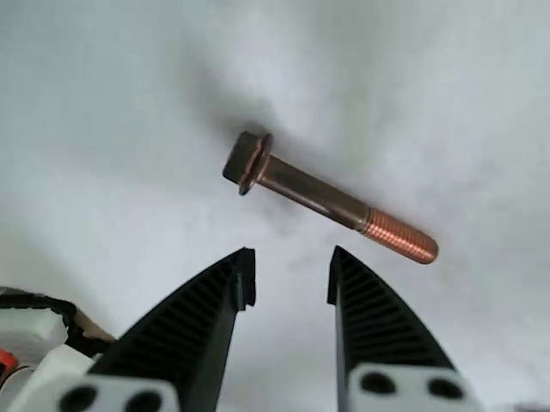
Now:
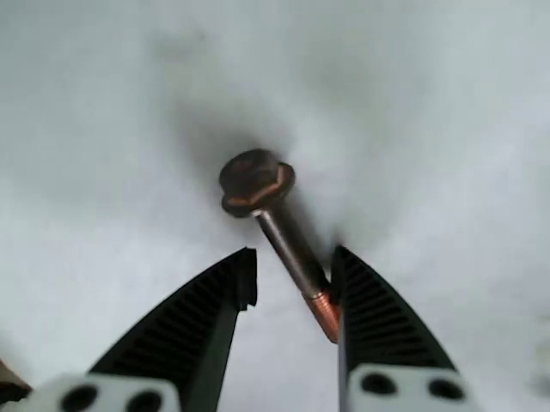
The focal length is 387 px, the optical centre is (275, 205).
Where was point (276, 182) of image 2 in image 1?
moved
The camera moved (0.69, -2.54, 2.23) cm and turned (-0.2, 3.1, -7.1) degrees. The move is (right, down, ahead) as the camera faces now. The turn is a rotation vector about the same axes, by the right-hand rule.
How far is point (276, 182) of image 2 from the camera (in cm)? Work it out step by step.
Match in image 1: it moved, so can't triangulate
Estimated depth: about 10.9 cm
